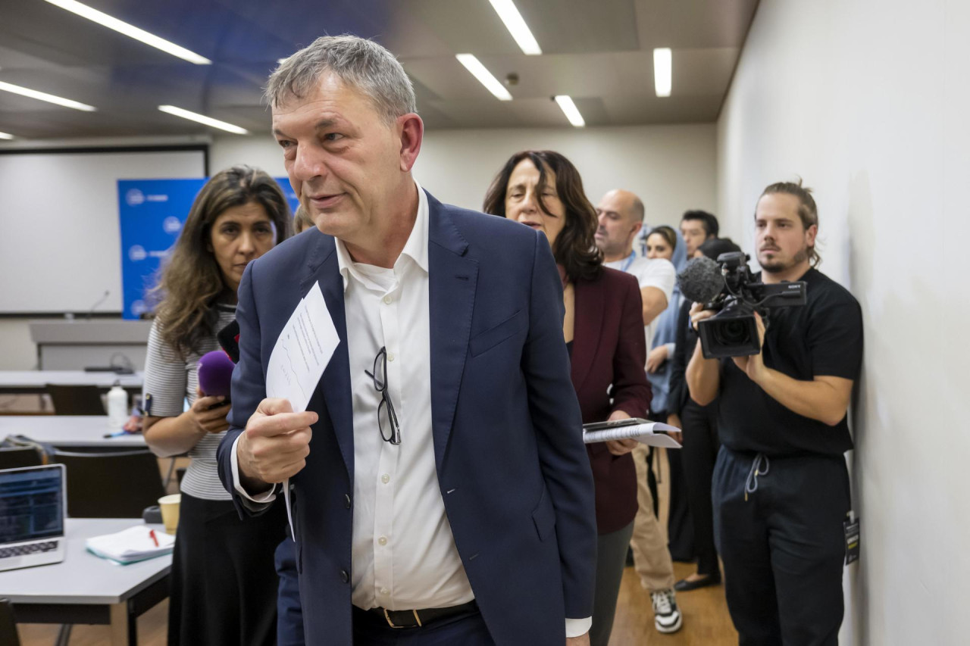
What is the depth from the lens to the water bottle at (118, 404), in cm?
437.1
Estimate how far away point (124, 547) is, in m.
2.254
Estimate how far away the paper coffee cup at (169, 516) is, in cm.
239.5
